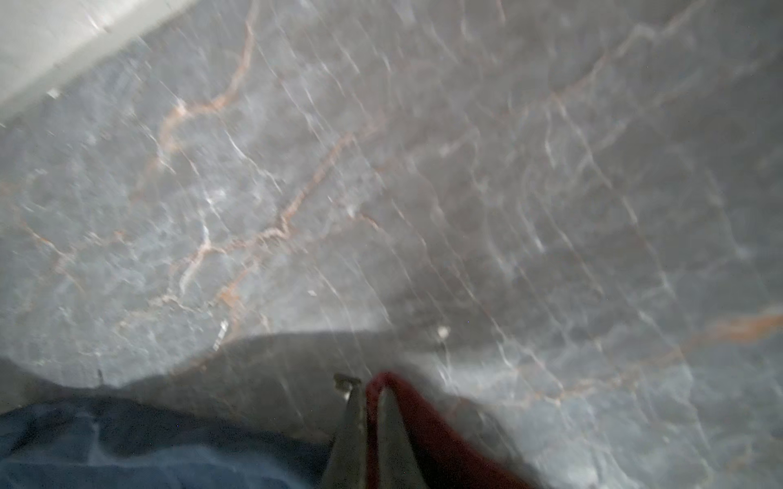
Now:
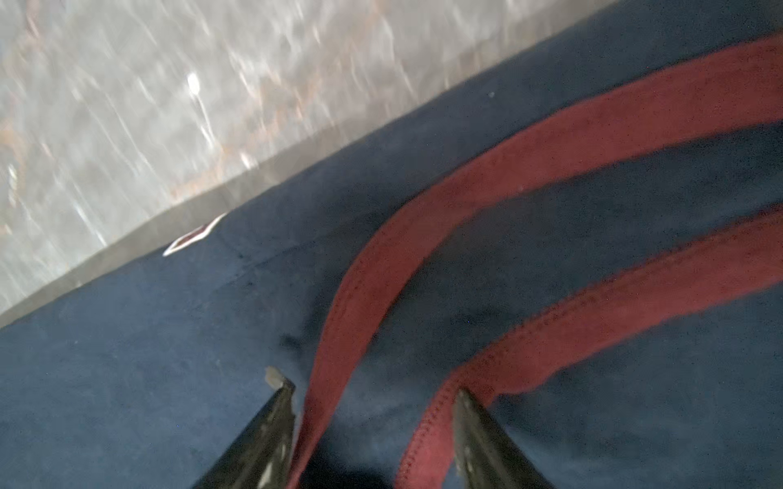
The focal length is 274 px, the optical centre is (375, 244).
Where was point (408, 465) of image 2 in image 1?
out of view
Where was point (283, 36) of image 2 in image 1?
[557, 328]
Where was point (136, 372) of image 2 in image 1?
out of view
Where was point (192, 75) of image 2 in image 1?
[443, 322]
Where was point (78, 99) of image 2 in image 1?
[312, 296]
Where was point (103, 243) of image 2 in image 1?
[300, 419]
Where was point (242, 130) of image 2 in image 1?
[486, 387]
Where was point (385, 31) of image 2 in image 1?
[683, 369]
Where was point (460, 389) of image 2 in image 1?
moved
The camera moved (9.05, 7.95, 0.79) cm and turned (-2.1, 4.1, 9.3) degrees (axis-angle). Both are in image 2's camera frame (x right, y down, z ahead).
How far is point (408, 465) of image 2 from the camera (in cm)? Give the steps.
Match in image 1: out of view, so can't triangulate
Depth ~ 10.1 cm
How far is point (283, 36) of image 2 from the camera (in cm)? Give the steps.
Match in image 1: (557, 328)
Lens distortion: small, but non-square pixels can throw off triangulation
Depth ~ 9.2 cm
